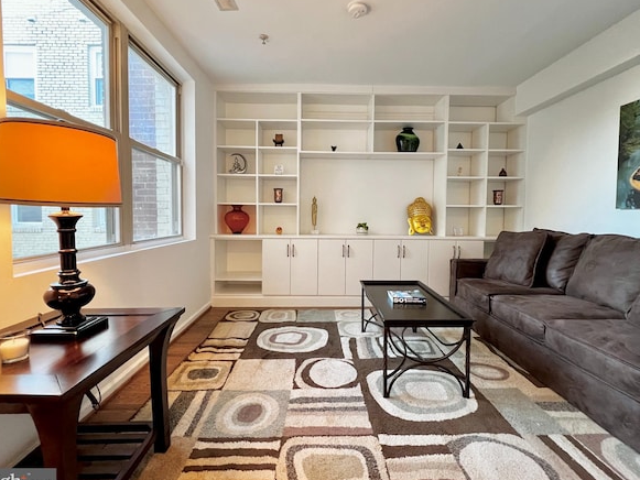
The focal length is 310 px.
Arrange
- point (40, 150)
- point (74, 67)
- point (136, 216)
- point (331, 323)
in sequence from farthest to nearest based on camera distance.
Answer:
point (331, 323) → point (136, 216) → point (74, 67) → point (40, 150)

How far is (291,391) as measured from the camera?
1.92 meters

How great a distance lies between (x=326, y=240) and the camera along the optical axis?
3655 millimetres

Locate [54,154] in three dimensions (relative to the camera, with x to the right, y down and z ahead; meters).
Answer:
(-0.82, -0.26, 0.97)

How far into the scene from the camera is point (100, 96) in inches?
77.9

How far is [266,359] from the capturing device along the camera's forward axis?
2339 mm

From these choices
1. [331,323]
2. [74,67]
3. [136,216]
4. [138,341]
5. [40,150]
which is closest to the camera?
[40,150]

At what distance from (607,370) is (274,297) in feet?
9.50

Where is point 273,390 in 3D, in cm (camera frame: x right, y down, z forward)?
(-28, 91, 193)

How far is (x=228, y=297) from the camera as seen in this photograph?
3.71 metres

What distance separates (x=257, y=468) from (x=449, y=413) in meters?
1.03

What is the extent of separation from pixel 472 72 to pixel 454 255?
1.99 metres

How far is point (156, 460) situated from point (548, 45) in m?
3.96

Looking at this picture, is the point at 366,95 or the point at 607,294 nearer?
the point at 607,294

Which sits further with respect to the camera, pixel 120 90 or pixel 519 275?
pixel 519 275

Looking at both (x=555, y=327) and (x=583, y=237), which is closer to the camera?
(x=555, y=327)

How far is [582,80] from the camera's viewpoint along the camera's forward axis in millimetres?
2675

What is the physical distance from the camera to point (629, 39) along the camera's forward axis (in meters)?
2.24

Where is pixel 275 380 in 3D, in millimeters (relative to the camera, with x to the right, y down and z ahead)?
(-282, 900, 2044)

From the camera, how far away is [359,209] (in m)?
4.06

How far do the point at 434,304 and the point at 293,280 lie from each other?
1.86m

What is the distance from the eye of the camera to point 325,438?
152cm

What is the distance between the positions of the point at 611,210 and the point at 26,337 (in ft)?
12.6
